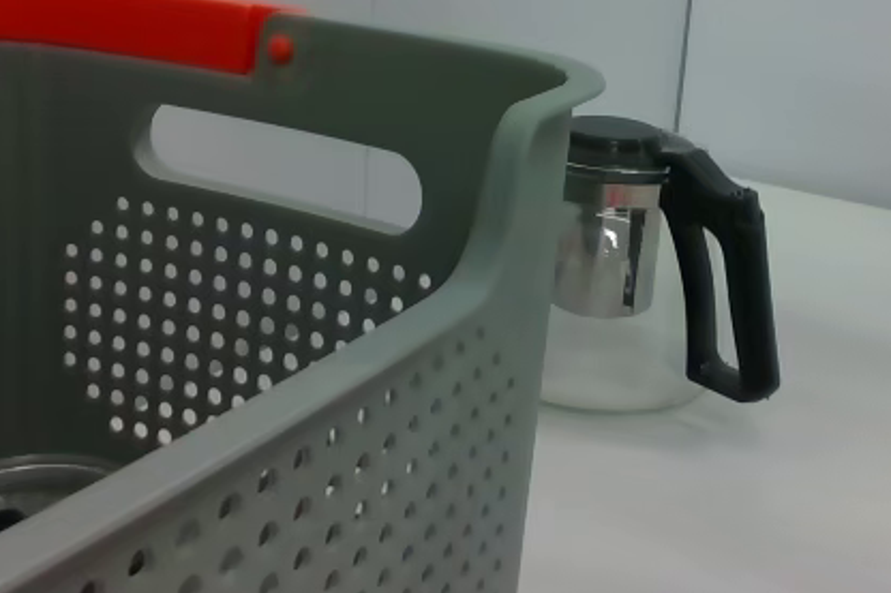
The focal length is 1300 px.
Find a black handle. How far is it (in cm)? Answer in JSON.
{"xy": [699, 200], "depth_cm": 55.6}
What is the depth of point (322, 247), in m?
0.42
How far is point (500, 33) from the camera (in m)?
0.77
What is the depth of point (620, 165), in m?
0.56
